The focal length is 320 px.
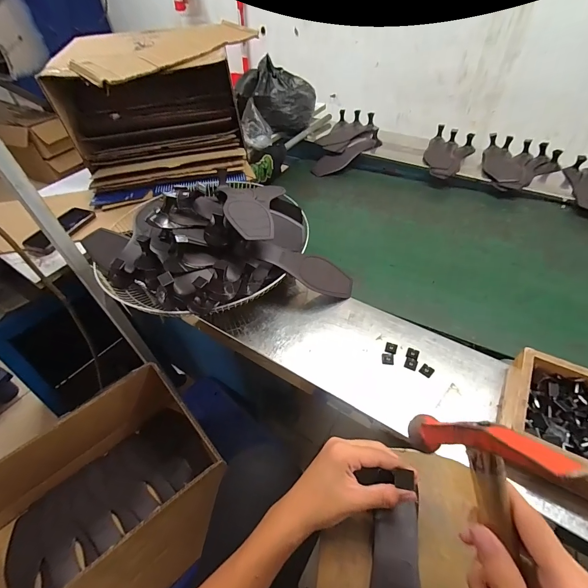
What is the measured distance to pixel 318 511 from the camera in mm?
322

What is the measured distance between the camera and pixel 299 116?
1181mm

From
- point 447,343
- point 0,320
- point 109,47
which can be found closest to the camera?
point 447,343

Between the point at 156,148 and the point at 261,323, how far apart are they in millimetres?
726

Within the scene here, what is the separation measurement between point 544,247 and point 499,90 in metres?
1.358

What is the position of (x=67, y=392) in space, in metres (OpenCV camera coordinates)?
(-0.897, 0.388, 1.268)

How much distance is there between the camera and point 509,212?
85.0 centimetres

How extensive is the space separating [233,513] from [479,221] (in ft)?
2.813

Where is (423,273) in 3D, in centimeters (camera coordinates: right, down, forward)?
(29.3, -4.6, 72.2)

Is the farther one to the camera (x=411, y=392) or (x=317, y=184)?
(x=317, y=184)

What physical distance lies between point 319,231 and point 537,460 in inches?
26.38

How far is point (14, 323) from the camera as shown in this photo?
2.926ft

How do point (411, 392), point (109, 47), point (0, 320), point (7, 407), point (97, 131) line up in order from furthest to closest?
point (7, 407) → point (97, 131) → point (109, 47) → point (0, 320) → point (411, 392)

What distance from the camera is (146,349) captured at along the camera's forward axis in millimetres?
1018

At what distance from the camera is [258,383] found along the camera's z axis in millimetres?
1080

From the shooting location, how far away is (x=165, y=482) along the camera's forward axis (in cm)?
78.7

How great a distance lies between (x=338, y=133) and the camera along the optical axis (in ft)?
4.137

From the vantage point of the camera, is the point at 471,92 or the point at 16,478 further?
the point at 471,92

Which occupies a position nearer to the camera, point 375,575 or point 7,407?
point 375,575

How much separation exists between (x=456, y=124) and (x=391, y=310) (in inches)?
65.44

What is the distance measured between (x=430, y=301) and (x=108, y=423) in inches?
31.81

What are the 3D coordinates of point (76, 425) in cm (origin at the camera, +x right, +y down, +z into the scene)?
(-48.4, 29.3, 71.4)

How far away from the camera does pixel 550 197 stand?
0.881 m
